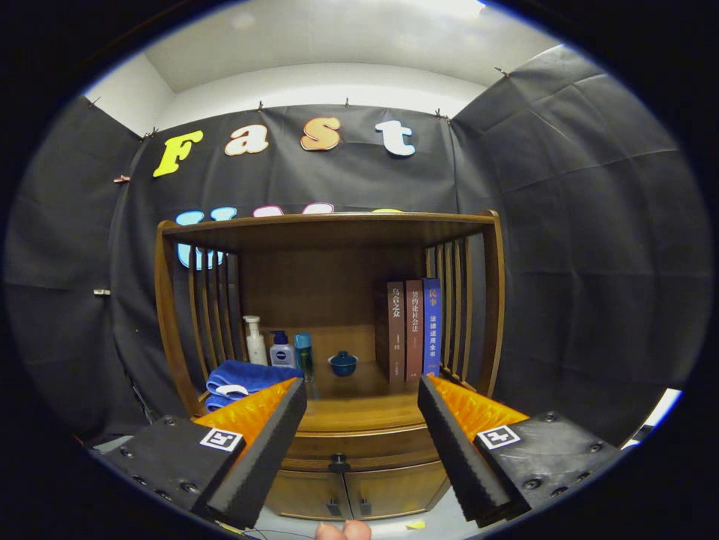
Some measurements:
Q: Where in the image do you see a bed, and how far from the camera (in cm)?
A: This photo doesn't show any bed.
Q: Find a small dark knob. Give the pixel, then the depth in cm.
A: (x=340, y=457), 30.7 centimeters
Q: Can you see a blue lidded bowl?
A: Yes.
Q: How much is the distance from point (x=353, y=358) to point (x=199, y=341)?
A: 35.9 centimeters or so.
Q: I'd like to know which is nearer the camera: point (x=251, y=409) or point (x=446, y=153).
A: It's point (x=251, y=409).
